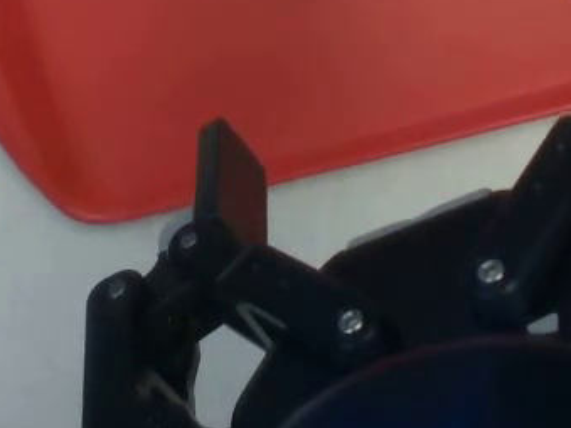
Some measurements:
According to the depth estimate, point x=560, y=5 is 0.453 m from the camera.
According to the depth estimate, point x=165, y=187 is 0.481 m from the camera.
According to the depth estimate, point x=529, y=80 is 0.462 m from the camera.
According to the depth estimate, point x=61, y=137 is 0.470 m from the camera.
